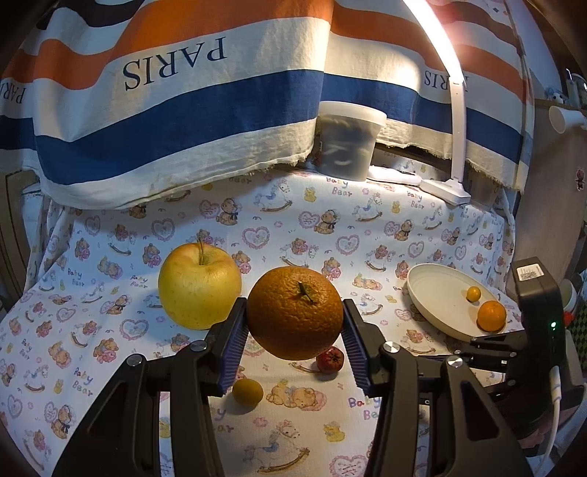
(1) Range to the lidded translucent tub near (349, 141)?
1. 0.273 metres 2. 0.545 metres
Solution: 1.
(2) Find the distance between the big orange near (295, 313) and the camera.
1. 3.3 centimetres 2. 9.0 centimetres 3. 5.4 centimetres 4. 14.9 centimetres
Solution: 2.
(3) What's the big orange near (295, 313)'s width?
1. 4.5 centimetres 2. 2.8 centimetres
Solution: 1.
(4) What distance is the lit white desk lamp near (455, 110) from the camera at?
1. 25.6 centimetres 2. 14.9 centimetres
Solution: 1.
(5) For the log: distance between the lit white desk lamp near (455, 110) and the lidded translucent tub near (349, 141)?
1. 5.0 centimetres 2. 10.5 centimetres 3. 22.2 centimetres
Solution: 3.
